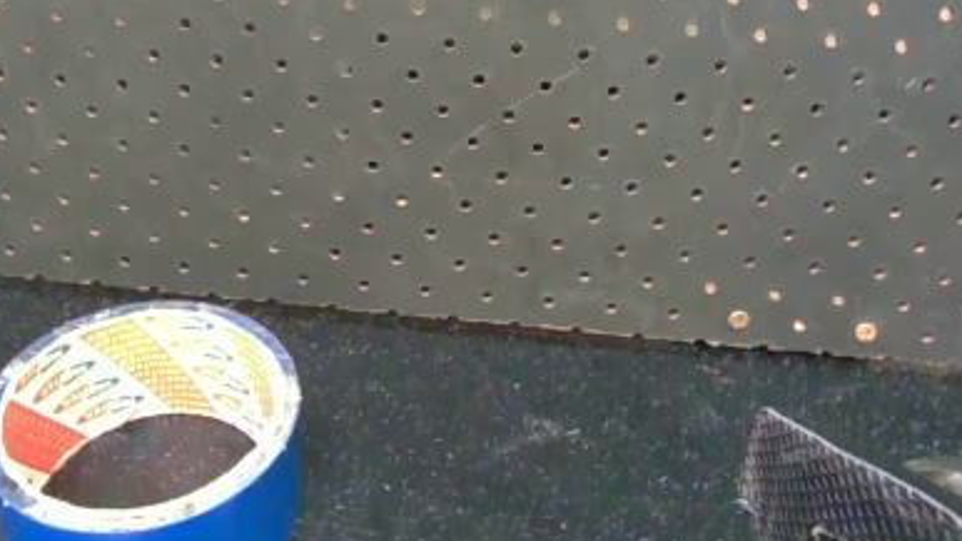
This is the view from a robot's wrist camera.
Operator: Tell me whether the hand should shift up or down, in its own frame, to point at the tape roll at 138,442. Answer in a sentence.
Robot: It's down in the gripper's frame.
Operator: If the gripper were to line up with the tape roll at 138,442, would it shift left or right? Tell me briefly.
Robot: The tape roll at 138,442? left.
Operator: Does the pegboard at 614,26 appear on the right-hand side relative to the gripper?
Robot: Yes.
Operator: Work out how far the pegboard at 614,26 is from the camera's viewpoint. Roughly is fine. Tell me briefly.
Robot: 31 centimeters from the camera.
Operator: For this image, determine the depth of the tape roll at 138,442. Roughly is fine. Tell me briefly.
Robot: 29 centimeters, roughly.
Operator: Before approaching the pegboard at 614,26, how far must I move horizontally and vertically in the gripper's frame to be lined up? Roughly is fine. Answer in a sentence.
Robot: Move 9 centimeters to the right and 2 centimeters down.
